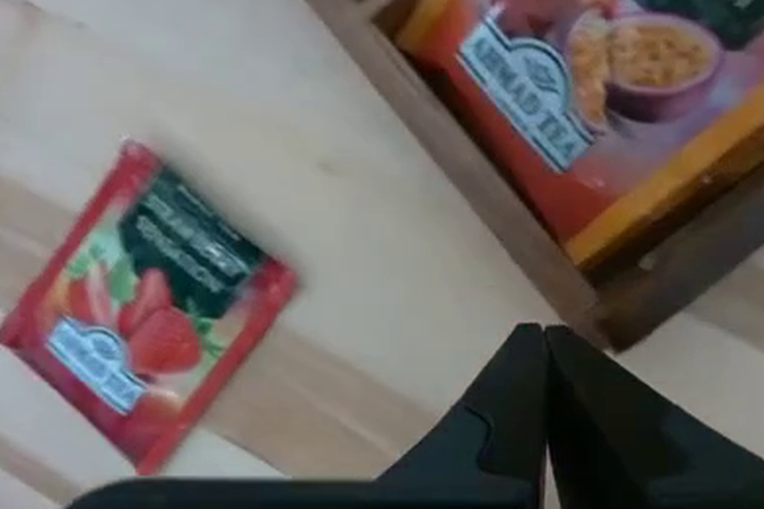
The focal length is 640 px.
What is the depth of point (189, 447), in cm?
18.1
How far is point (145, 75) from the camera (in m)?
0.184
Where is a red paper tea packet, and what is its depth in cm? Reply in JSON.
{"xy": [138, 322], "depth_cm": 17.7}
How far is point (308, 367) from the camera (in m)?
0.176
